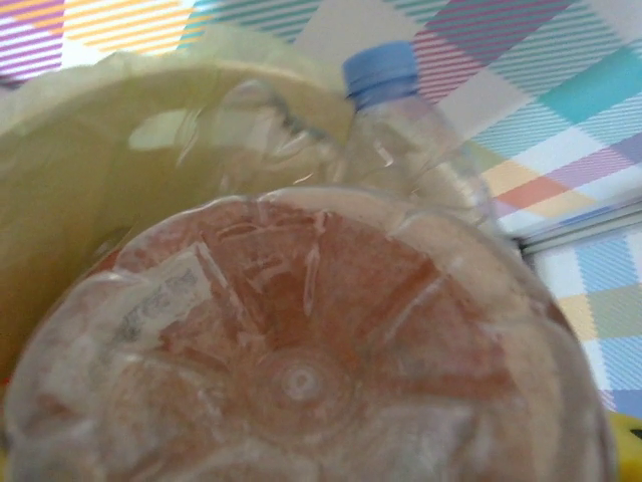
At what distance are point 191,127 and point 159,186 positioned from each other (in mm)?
34

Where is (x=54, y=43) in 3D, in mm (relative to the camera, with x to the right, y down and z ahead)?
(-231, -176, 345)

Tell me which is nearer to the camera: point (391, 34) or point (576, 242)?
point (391, 34)

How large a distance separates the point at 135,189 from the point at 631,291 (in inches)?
32.94

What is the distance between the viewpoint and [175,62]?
137 mm

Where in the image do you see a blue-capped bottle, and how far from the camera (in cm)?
(396, 121), 16.7 cm

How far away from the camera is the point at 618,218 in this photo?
70.6 centimetres

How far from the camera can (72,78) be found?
0.384ft

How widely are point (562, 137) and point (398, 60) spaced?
1.450 feet

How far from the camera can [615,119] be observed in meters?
0.466

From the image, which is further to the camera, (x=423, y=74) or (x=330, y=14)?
(x=423, y=74)

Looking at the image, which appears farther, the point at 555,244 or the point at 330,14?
the point at 555,244

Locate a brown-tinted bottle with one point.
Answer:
(301, 351)

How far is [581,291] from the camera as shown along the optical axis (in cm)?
76.4

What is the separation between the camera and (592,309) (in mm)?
743

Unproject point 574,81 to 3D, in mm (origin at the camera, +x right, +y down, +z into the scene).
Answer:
(269, -167, 405)

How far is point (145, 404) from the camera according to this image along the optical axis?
7.2 centimetres

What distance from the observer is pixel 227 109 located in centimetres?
16.4

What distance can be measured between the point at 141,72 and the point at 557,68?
1.348 feet
